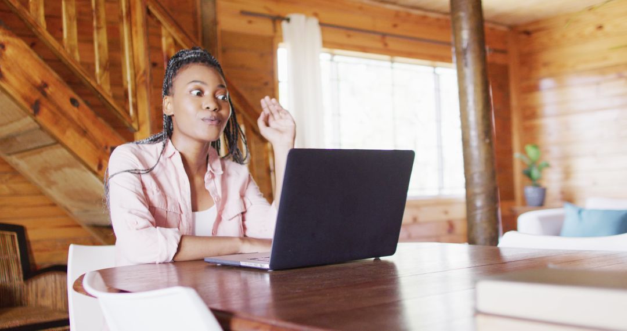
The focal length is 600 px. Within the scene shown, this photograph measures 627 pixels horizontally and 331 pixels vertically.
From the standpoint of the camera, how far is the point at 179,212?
1.68 metres

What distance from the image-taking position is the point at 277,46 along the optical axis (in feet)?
16.3

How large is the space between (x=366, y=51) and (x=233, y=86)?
2.25 m

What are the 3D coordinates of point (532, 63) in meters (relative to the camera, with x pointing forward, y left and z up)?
(6.54, -2.40, 1.12)

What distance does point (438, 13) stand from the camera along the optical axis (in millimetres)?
6016

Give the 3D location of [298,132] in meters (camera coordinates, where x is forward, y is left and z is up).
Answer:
(4.79, 0.12, 0.27)

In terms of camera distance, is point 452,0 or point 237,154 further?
point 452,0

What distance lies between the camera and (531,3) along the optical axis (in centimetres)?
577

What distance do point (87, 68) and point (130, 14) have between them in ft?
4.11

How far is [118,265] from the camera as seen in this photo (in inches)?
64.7

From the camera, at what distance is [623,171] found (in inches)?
229

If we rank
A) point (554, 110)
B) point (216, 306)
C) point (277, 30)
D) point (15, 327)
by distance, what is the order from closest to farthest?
1. point (216, 306)
2. point (15, 327)
3. point (277, 30)
4. point (554, 110)

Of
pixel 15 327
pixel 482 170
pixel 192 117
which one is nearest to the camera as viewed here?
pixel 192 117

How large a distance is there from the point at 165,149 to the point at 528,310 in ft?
4.87

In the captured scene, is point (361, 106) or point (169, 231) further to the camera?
point (361, 106)

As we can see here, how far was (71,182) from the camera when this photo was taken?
9.71 feet

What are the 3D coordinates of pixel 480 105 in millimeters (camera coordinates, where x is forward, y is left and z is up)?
(3637, -1019, 365)

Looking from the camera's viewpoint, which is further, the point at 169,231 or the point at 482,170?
the point at 482,170

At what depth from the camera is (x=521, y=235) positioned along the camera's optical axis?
1.69 meters

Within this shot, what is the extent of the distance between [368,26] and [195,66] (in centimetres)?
393

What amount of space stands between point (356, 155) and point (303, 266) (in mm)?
246

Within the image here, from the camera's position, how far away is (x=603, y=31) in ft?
19.3

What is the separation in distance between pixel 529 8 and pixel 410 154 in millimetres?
5274
